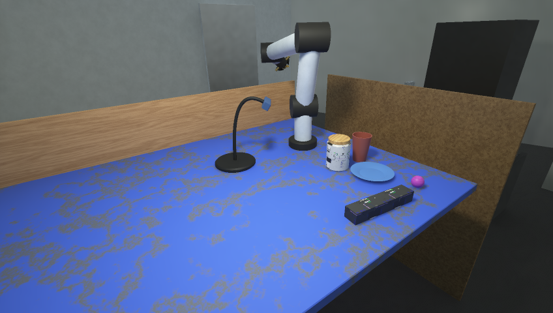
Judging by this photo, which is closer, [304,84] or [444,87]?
[304,84]

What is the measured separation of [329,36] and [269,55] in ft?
1.62

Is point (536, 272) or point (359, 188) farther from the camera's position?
point (536, 272)

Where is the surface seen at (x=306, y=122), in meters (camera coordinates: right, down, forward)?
(0.127, -0.147, 1.161)

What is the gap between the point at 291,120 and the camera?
1589mm

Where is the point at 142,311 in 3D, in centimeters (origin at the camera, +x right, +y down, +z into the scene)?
(-25.6, 29.5, 51.6)

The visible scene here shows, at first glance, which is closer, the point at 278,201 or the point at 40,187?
the point at 278,201

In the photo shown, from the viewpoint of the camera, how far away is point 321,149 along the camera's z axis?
1197mm

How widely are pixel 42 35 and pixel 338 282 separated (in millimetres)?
2550

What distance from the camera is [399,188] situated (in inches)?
32.28

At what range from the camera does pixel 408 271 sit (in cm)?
156.9

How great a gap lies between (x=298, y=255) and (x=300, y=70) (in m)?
0.68

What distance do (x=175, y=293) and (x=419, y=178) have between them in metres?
0.77

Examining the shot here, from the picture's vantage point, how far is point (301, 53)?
970 millimetres

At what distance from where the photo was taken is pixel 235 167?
1019mm

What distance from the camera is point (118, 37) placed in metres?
2.36

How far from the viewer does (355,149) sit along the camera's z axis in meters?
1.06
